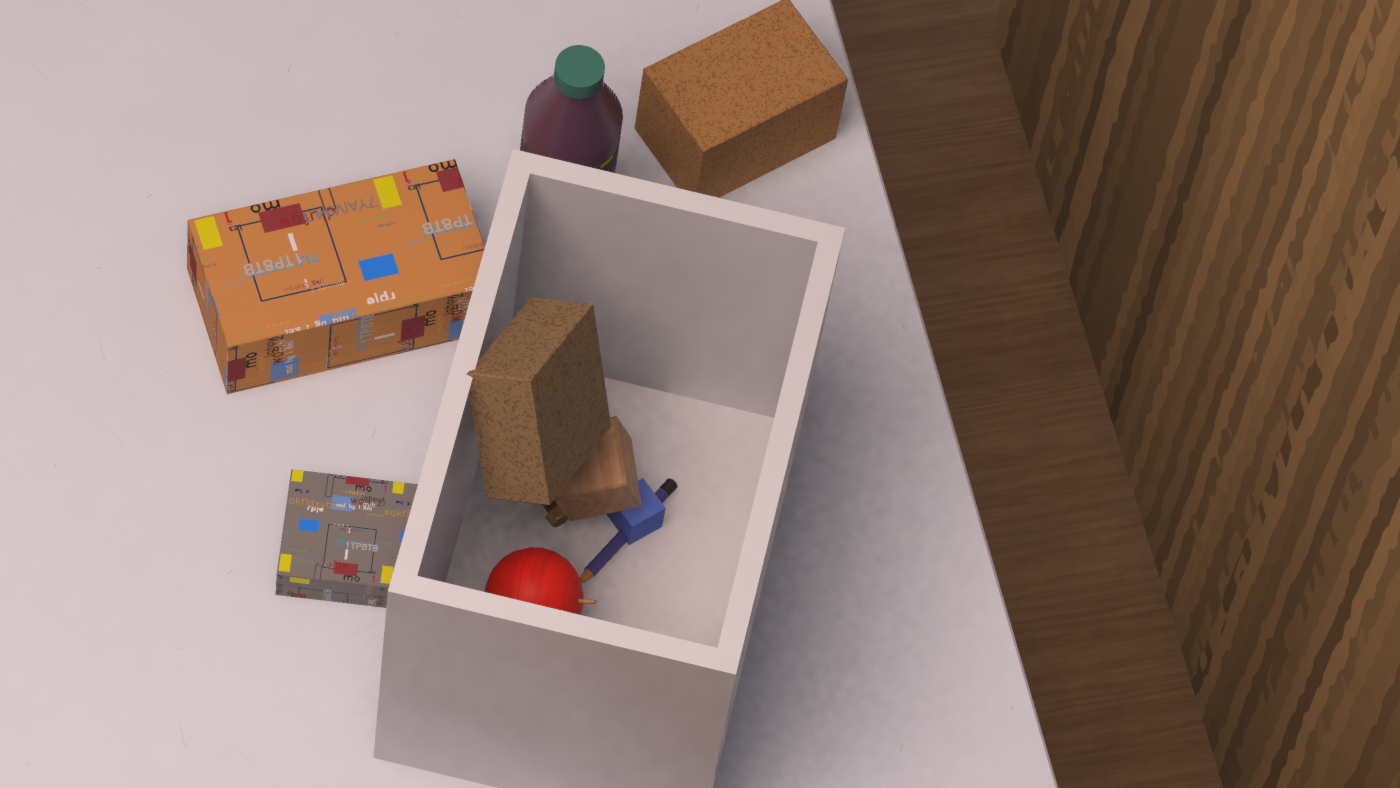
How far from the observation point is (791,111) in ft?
11.277

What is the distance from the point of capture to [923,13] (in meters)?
4.571

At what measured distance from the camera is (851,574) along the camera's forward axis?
336.0 cm

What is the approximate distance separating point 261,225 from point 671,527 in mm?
312

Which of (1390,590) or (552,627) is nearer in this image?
(552,627)

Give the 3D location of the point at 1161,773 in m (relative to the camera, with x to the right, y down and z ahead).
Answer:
(0.356, 0.293, 4.252)

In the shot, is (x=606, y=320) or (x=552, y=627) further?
(x=606, y=320)

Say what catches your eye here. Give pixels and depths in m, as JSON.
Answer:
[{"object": "box", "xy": [539, 401], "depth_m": 3.150}]

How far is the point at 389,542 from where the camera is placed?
3310mm

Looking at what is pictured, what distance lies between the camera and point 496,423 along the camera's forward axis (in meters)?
3.162

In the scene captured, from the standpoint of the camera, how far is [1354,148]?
3.678 m

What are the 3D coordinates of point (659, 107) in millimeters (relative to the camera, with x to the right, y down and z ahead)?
(-25, -179, 3443)

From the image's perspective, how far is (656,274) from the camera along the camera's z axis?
3287 mm

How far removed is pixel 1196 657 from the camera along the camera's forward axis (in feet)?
13.996

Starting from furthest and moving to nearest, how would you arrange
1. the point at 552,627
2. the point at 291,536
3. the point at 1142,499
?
1. the point at 1142,499
2. the point at 291,536
3. the point at 552,627

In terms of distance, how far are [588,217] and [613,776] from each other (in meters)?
0.329

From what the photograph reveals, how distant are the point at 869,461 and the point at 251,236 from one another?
404 mm

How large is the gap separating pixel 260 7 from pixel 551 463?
19.28 inches
